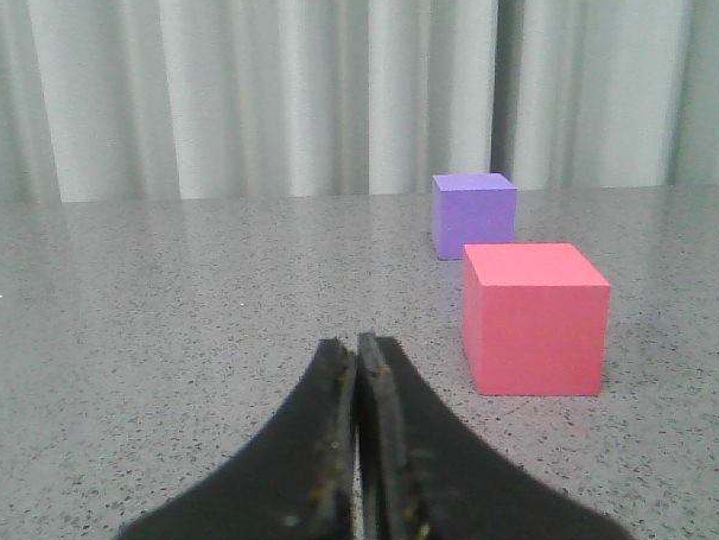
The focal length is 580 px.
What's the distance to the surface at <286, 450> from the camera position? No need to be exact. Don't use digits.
seventy-seven millimetres

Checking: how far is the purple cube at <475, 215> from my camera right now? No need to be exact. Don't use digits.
four hundred seventy-one millimetres

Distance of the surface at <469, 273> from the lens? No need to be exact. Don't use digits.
three hundred seventeen millimetres

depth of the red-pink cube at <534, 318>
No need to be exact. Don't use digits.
two hundred eighty-four millimetres

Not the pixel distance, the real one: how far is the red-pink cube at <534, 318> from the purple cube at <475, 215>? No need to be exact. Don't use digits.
one hundred ninety-nine millimetres

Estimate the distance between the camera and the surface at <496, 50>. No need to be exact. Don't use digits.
six hundred seventy-two millimetres

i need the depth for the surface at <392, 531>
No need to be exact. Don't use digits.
seventy-five millimetres

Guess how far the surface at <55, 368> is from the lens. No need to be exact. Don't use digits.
three hundred thirty-seven millimetres

